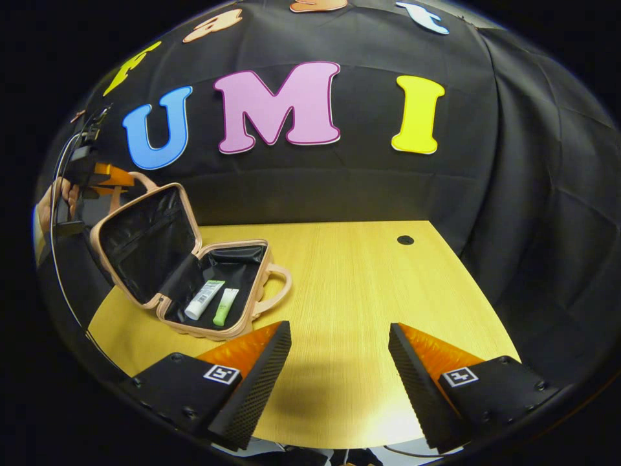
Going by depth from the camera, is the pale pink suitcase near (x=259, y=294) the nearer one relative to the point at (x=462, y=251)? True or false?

True

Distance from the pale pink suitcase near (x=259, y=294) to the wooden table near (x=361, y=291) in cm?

I'd say 23 cm.

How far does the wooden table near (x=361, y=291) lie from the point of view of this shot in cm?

It's about 45 cm away.

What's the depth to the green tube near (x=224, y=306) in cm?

The camera is 42 cm from the green tube near (x=224, y=306).

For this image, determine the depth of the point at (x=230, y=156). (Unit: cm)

57 cm from the camera.

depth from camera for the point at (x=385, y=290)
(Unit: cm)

It's roughly 44 cm from the lens.

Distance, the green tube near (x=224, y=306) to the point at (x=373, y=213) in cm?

Roughly 58 cm.

